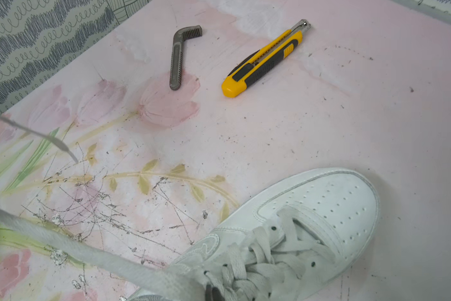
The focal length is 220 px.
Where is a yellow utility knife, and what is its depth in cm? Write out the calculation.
Position in the image: (260, 62)
Opposite edges: (223, 92), (309, 23)
Size in pixels = √((309 − 223)² + (92 − 23)²) = 110 px
Physical size ≈ 15.9 cm
Distance = focal length × physical size ÷ size in pixels = 220 × 15.9 ÷ 110 = 31.8 cm
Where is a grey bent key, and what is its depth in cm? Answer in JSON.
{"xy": [187, 32], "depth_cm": 37.7}
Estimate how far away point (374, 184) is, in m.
0.228
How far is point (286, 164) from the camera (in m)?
0.260
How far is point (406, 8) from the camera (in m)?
0.299
